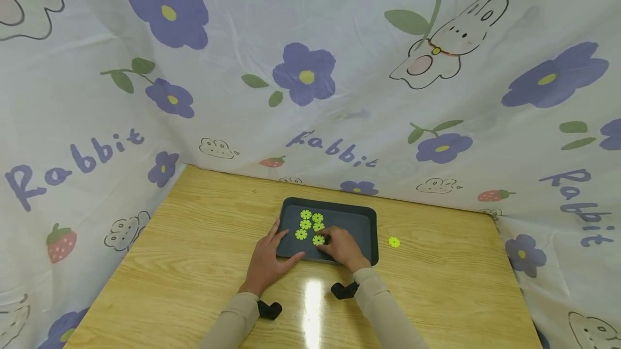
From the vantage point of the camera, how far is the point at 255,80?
43.9 centimetres

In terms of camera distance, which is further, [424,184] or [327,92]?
[424,184]

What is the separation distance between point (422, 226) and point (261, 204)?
0.48m

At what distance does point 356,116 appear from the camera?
0.49 meters

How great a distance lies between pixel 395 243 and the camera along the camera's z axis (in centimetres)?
66.1

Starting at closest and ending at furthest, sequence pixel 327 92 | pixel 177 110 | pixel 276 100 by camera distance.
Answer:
pixel 327 92 → pixel 276 100 → pixel 177 110

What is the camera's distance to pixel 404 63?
1.262 feet

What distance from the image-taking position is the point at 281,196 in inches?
27.91

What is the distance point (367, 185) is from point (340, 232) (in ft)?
0.68

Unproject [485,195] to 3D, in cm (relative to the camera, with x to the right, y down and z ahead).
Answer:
(46.2, 6.6, 65.6)

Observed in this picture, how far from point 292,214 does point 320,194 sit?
0.375 feet

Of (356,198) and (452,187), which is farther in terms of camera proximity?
(356,198)

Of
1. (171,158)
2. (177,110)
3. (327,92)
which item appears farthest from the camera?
(171,158)

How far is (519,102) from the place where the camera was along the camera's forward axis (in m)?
0.41

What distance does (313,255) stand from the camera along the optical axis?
611 millimetres

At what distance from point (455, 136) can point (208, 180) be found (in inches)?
26.75

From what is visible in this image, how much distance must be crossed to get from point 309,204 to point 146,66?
511 mm

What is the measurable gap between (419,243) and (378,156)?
31.4 centimetres

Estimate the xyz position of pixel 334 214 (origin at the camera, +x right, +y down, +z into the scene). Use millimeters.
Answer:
(49, 133, 706)

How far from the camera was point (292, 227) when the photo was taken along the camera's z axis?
2.156ft

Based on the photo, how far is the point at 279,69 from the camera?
0.41 meters

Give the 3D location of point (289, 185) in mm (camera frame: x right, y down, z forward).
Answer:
(-92, 40, 742)

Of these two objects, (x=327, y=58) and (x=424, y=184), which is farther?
(x=424, y=184)
